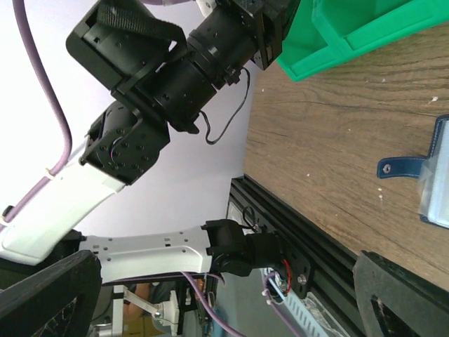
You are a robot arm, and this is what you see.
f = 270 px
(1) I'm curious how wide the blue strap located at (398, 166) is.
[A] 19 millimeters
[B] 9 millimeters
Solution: [A] 19 millimeters
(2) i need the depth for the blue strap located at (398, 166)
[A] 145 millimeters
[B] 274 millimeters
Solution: [B] 274 millimeters
